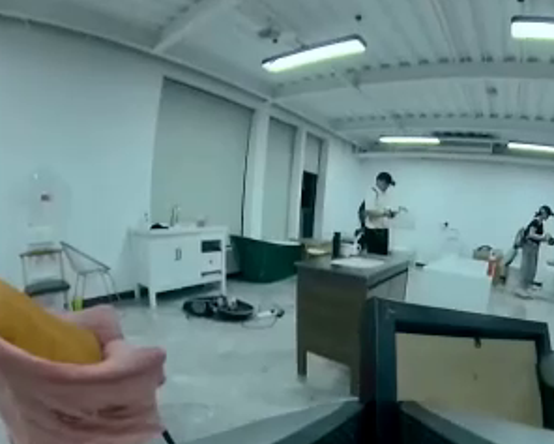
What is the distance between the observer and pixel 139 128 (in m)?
3.383

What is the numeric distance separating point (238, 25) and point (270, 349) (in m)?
3.158

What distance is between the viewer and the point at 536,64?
6.539 feet

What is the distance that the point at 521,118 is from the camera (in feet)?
10.733

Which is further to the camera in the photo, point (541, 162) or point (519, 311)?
point (541, 162)

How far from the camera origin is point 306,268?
65.47 inches

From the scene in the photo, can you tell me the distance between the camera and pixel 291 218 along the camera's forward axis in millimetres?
5528

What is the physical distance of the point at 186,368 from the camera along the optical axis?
6.207 feet

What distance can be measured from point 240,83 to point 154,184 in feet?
5.774

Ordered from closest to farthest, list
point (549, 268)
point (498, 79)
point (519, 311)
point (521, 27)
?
point (521, 27) → point (498, 79) → point (519, 311) → point (549, 268)

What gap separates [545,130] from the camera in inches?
118.65

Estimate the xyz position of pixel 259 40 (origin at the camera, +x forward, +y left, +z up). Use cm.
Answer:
(315.7, 31.4, 205.5)

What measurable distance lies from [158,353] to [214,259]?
2.775 metres

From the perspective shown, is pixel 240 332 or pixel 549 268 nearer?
pixel 240 332

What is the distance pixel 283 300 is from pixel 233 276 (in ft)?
4.418

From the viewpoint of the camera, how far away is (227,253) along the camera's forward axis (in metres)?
4.331

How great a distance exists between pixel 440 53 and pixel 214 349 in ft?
11.879

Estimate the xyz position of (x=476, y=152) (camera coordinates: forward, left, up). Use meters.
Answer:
(4.389, -3.580, 1.468)

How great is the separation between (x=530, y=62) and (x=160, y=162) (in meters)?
4.430

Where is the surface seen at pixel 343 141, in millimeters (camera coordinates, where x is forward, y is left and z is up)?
(6105, -1369, 1793)

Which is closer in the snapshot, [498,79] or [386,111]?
[498,79]

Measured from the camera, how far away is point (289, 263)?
4.532 meters

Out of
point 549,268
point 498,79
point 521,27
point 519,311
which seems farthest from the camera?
point 549,268
